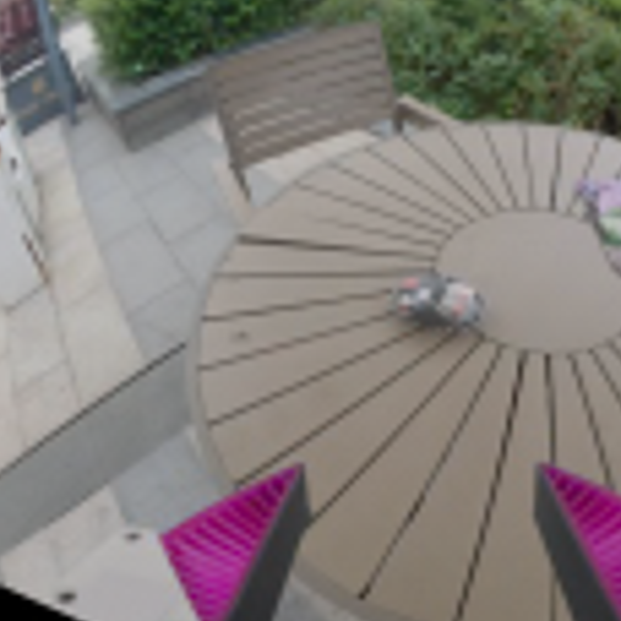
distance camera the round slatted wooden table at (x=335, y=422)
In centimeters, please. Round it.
Roughly 44 centimeters from the viewpoint.
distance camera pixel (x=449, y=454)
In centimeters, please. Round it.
Roughly 39 centimeters from the viewpoint.
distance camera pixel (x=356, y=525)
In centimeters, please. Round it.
Roughly 37 centimeters from the viewpoint.
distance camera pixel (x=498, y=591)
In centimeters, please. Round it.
Roughly 30 centimeters from the viewpoint.
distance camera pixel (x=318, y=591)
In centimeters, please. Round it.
Roughly 34 centimeters from the viewpoint.
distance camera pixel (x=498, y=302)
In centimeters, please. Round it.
Roughly 50 centimeters from the viewpoint.
